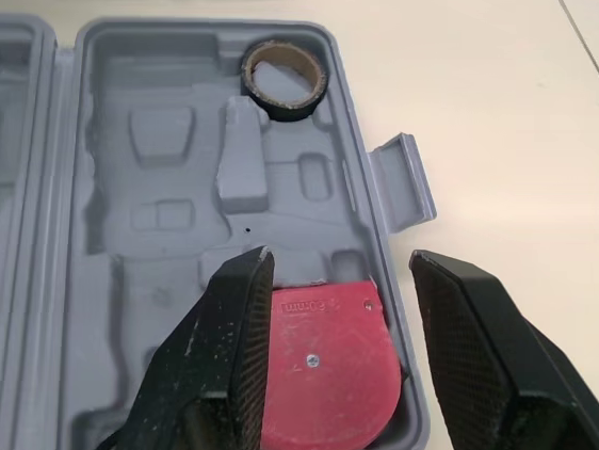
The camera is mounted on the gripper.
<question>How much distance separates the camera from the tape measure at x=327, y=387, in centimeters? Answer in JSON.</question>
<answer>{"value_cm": 13.7}</answer>
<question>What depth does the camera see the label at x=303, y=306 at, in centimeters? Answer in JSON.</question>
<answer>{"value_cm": 15.0}</answer>
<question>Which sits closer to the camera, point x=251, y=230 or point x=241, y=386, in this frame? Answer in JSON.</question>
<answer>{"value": "point x=241, y=386"}</answer>
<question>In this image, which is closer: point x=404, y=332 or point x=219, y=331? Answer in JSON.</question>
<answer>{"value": "point x=219, y=331"}</answer>
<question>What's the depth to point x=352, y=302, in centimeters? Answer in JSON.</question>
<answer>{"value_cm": 15.3}</answer>
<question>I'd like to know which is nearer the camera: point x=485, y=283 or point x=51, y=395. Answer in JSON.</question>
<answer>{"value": "point x=485, y=283"}</answer>
